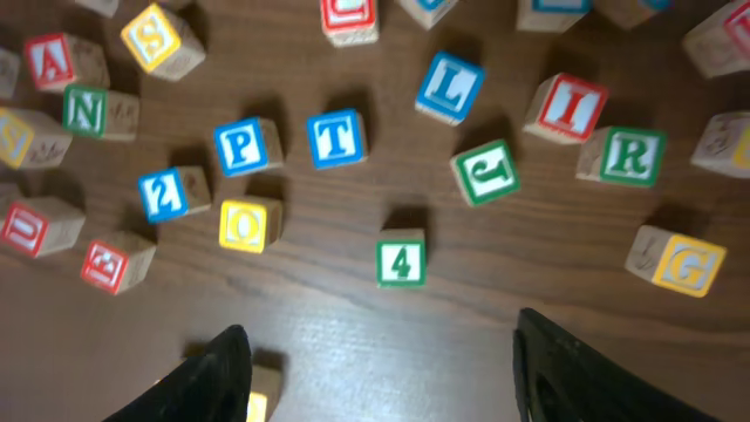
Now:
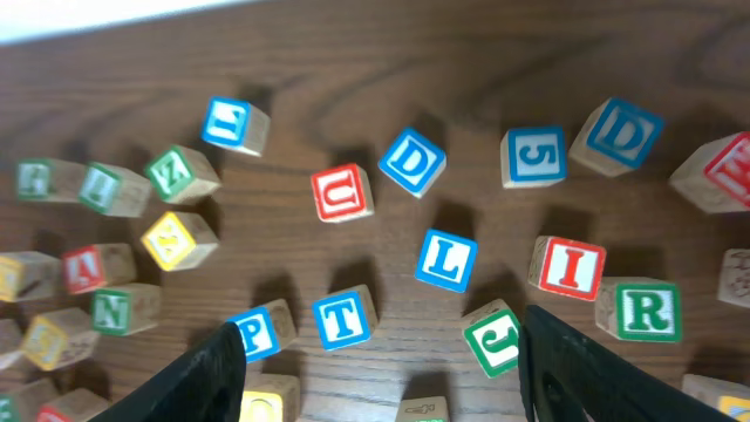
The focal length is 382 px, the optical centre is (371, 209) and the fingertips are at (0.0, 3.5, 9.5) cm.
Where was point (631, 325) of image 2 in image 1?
[613, 167]
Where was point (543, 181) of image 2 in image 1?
[562, 17]
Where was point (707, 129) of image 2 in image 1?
out of view
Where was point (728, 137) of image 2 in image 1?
out of view
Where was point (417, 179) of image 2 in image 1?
[431, 0]
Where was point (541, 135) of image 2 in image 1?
out of view
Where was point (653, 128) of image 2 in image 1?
out of view
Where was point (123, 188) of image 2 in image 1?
out of view
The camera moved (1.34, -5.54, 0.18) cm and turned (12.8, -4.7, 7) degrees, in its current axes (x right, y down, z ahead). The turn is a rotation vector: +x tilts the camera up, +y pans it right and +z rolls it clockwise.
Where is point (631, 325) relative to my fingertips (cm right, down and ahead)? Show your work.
In image 1: (613, 167)
Lens distortion: small
Without the rotation = (613, 167) rotated by (-12.8, 4.7, -7) degrees = (655, 220)
Shift in y = 220 − 325 = -105 px
Pixels from centre = 220 − 209 = 11 px
Depth = (focal length × move down − pixels from centre × move ahead) / shift = (382 × (-5.54) − 11 × 0.18) / (-105) = (-2116.28 − 1.98) / (-105) = -2118.26 / (-105) = 20.2 cm
Right of the camera ≈ 14.0 cm
Down from the camera ≈ 6.2 cm
From the fingertips = (right, down, depth) − fingertips = (14.0, 6.2, 20.2) − (0.0, 3.5, 9.5) = (14.0, 2.7, 10.7) cm
Would closing now pinch that exact spot? no
